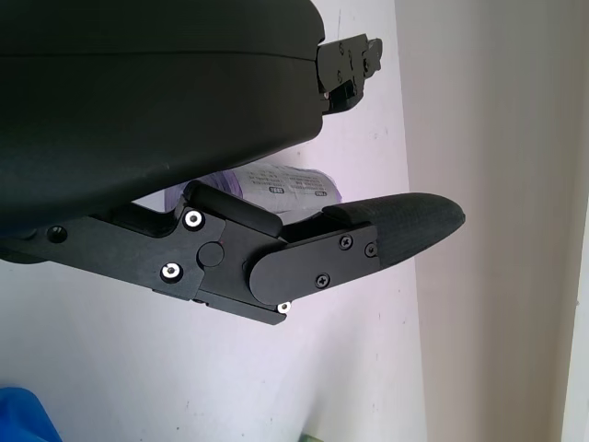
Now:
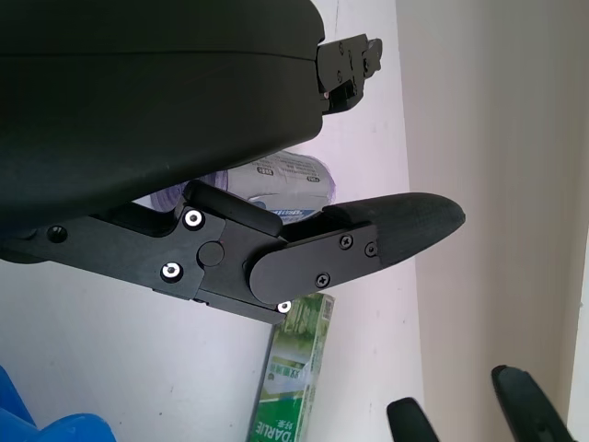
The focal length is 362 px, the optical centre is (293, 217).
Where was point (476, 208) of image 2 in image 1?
[475, 210]
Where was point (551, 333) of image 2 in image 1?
[549, 331]
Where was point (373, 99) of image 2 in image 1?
[374, 104]
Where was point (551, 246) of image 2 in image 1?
[549, 246]
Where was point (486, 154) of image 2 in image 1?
[485, 157]
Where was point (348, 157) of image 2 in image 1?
[350, 165]
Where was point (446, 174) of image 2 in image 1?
[446, 177]
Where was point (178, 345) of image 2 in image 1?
[192, 361]
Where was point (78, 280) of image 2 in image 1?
[97, 303]
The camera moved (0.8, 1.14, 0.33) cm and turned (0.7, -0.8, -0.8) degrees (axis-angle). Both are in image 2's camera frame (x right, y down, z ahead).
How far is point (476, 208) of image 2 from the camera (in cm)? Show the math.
Same point in image 1: (475, 210)
Lens distortion: small
Without the rotation = (475, 210) rotated by (-0.7, 0.8, 0.8) degrees = (481, 217)
Disparity in y = 217 - 208 = 9 px, too small to triangulate
Depth ≈ 45.8 cm
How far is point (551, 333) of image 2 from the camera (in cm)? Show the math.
Same point in image 1: (549, 331)
Lens distortion: small
Without the rotation = (549, 331) rotated by (-0.7, 0.8, 0.8) degrees = (556, 341)
Disparity in y = 341 - 333 = 8 px, too small to triangulate
Depth ≈ 47.4 cm
